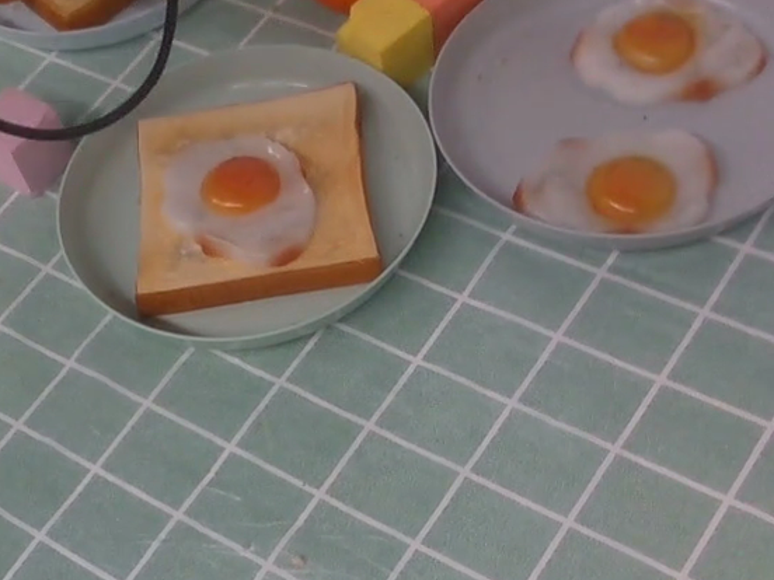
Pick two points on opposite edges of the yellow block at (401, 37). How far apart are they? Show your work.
Real size ≈ 4.7 cm
Edges: (351, 10), (434, 55)
Size in pixels = √((434 − 351)² + (55 − 10)²) = 94 px
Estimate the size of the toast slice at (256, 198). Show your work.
Real size ≈ 10.9 cm
Edges: (141, 217), (365, 181)
Size in pixels = √((365 − 141)² + (217 − 181)²) = 227 px
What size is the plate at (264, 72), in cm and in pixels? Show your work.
Real size ≈ 18.1 cm
Edges: (113, 311), (393, 82)
Size in pixels = √((393 − 113)² + (311 − 82)²) = 362 px
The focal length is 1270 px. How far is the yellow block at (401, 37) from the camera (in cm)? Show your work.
Distance from the camera = focal length × real size ÷ size in pixels = 1270 × 4.7 ÷ 94 = 63.5 cm
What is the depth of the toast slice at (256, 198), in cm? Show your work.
Distance from the camera = focal length × real size ÷ size in pixels = 1270 × 10.9 ÷ 227 = 61.0 cm
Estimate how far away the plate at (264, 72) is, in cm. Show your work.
Distance from the camera = focal length × real size ÷ size in pixels = 1270 × 18.1 ÷ 362 = 63.5 cm
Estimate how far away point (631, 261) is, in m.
0.57
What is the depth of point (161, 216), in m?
0.61
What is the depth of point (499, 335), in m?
0.57
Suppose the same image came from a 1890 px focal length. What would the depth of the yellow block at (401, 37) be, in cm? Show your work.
Distance from the camera = focal length × real size ÷ size in pixels = 1890 × 4.7 ÷ 94 = 94.5 cm
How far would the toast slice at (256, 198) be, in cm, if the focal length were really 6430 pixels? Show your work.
Distance from the camera = focal length × real size ÷ size in pixels = 6430 × 10.9 ÷ 227 = 308.8 cm
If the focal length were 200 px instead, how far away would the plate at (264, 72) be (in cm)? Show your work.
Distance from the camera = focal length × real size ÷ size in pixels = 200 × 18.1 ÷ 362 = 10.0 cm
